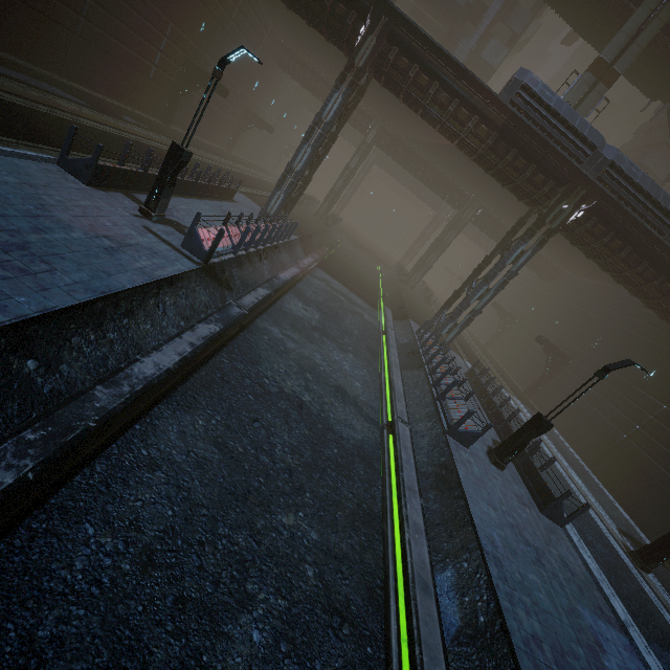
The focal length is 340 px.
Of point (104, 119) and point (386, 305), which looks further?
point (386, 305)

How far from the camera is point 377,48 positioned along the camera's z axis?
17.3m

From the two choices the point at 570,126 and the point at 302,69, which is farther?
the point at 302,69

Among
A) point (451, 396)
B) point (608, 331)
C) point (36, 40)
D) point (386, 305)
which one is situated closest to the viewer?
point (451, 396)

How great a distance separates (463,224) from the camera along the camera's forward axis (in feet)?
125

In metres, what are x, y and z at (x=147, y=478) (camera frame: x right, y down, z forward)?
(-3.12, 2.39, 5.55)

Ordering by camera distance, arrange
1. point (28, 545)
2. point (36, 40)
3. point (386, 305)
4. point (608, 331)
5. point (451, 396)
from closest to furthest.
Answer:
point (28, 545)
point (451, 396)
point (36, 40)
point (386, 305)
point (608, 331)

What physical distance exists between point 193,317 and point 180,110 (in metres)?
27.3

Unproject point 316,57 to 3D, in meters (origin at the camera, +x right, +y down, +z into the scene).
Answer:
(-1.70, -25.73, 31.02)

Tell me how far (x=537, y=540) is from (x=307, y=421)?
7.64 meters

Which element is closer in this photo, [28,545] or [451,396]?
[28,545]

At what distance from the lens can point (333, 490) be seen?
26.1ft

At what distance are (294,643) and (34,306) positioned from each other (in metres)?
6.69

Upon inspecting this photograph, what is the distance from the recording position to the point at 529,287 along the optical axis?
42781 millimetres

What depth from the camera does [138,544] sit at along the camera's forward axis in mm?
4773

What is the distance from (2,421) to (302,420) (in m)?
6.06

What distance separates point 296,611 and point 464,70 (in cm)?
2149

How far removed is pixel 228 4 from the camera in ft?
82.4

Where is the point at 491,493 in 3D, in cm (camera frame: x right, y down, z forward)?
(487, 493, 1041)

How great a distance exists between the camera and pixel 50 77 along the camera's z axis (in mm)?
16828

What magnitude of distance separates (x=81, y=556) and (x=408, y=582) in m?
5.37

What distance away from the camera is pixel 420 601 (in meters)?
6.05

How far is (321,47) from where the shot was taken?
27656 millimetres
